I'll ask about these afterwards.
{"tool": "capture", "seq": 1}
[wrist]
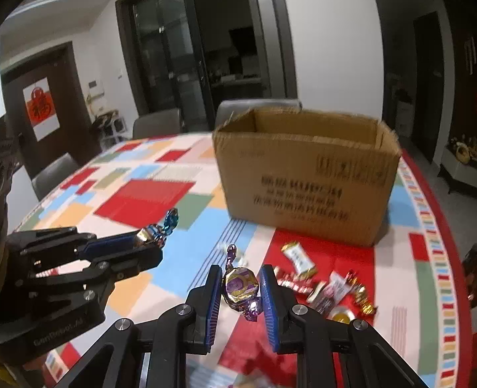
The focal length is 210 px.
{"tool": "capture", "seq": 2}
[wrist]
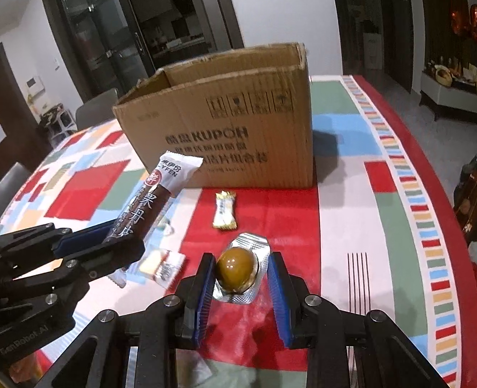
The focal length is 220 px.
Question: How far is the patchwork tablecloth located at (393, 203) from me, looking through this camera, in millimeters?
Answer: Approx. 216 mm.

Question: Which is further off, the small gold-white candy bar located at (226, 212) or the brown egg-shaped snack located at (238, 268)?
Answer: The small gold-white candy bar.

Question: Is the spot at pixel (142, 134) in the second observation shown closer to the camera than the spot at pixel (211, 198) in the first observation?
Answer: Yes.

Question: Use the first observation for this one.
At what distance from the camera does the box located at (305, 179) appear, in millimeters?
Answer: Approx. 233 mm.

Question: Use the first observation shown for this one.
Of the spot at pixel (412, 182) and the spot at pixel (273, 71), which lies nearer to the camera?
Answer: The spot at pixel (412, 182).

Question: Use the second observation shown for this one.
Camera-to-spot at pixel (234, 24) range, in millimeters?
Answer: Approx. 1053 mm.

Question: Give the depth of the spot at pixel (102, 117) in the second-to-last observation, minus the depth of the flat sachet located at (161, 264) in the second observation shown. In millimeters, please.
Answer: 1555 mm.

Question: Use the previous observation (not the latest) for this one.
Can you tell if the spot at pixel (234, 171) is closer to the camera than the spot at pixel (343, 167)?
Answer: No.

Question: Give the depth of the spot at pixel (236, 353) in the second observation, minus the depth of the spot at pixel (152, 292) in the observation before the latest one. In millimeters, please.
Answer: -89 mm.

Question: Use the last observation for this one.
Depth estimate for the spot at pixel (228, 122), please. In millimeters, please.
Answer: Approx. 216 mm.

